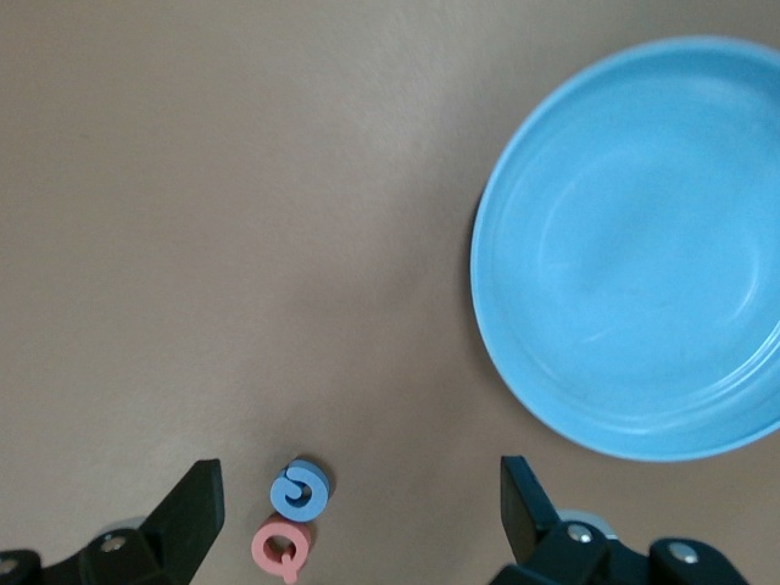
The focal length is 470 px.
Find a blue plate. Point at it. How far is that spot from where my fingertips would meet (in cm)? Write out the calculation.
Where the fingertips would meet: at (361, 466), depth ≈ 16.4 cm
Blue plate: at (646, 256), depth ≈ 24.4 cm
Ahead = object depth - fingertip depth = 24.4 - 16.4 = 8.0 cm
Right of the fingertips ≈ 14.3 cm
Down from the fingertips ≈ -7.9 cm
Straight-line distance = sqrt(ahead^2 + right^2 + down^2) = sqrt(8.0^2 + 14.3^2 + (-7.9)^2) = 18.2 cm
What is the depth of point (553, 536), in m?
0.10
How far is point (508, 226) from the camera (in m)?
0.24
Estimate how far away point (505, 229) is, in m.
0.24
